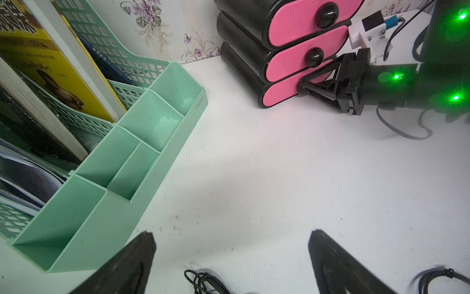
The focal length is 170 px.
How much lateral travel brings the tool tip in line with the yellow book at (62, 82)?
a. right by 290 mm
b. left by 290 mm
b.
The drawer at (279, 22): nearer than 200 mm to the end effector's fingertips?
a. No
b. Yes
a.
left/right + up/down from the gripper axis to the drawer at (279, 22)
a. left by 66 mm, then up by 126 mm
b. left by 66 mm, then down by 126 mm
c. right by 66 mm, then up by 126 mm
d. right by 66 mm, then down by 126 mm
c.
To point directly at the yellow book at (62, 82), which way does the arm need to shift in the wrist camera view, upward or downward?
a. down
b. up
b.
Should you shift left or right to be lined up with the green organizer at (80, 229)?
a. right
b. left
b.
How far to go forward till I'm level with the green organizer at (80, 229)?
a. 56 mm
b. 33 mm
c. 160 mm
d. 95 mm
a.
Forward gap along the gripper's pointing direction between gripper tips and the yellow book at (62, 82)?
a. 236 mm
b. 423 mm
a.
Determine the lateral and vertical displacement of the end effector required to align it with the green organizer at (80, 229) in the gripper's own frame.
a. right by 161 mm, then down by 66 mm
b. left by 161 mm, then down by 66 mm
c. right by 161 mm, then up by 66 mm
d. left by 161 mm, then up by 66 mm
b.
